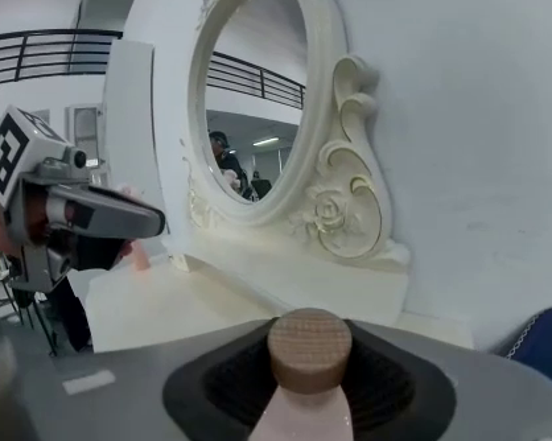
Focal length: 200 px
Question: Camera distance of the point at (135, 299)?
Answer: 45.9cm.

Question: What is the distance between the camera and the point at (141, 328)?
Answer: 35.4cm.

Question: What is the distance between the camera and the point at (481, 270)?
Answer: 18.8cm.

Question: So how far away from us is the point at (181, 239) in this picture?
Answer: 63.2cm.

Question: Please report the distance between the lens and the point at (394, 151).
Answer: 25.2cm.

